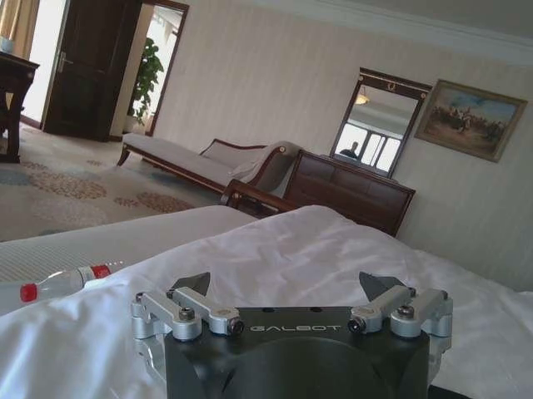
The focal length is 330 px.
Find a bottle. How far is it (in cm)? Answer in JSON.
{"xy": [63, 283], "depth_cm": 60.5}
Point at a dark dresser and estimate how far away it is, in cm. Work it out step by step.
Location: (369, 199)
Opposite edges: (292, 173), (404, 213)
Span in pixels = sqrt((404 - 292)^2 + (213 - 173)^2) = 119 px
Real span ≈ 112.2 cm
Depth = focal length * real span / span in pixels = 330 * 112.2 / 119 = 311.1 cm
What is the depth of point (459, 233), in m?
3.284
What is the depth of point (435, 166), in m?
3.314
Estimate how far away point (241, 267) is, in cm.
61.4
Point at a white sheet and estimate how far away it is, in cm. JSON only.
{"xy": [67, 348], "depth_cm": 31.1}
